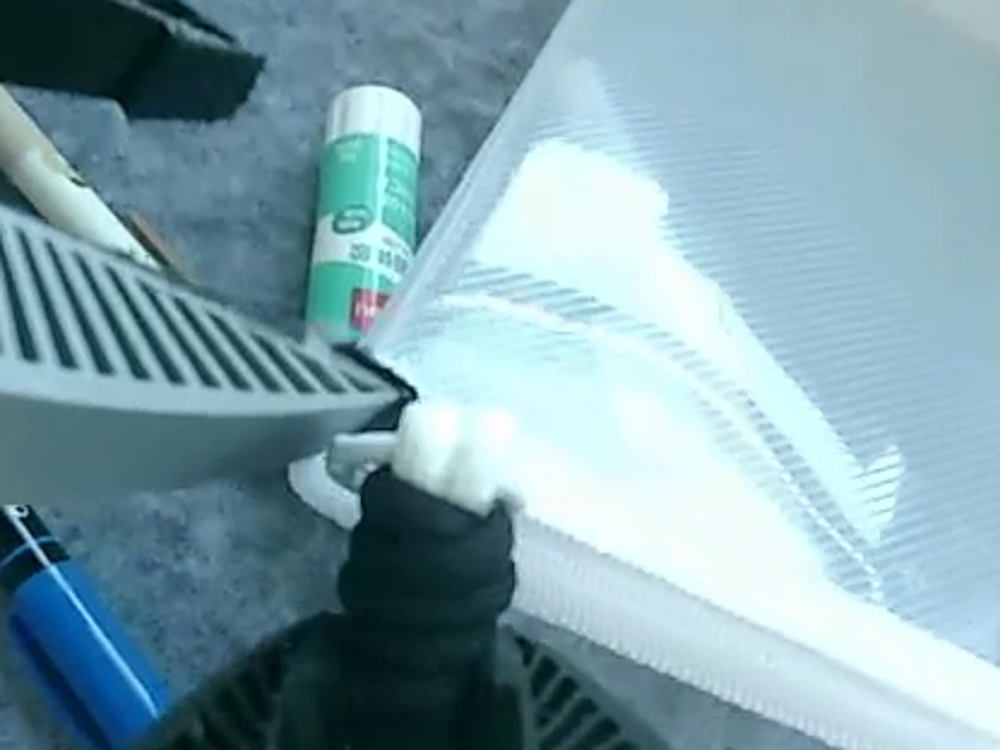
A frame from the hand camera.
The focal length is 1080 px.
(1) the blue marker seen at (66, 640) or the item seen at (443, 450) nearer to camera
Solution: The item seen at (443, 450).
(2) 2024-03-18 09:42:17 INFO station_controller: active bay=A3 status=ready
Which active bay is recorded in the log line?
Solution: Bay A3
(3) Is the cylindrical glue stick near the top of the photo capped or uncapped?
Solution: The glue stick is capped.
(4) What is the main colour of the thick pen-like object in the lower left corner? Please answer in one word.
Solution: Blue
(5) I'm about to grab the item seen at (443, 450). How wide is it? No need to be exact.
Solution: 0.01 m.
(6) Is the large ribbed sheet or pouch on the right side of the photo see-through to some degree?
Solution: Yes, it is translucent.
